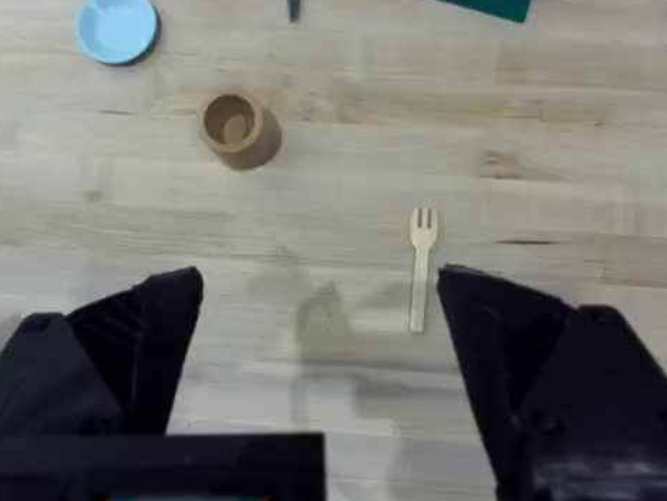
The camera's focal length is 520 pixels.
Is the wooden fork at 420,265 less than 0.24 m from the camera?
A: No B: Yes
A
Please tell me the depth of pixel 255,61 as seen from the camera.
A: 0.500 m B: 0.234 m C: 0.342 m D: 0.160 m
A
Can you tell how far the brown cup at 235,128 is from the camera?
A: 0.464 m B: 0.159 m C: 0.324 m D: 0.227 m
A
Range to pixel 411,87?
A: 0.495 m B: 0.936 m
A
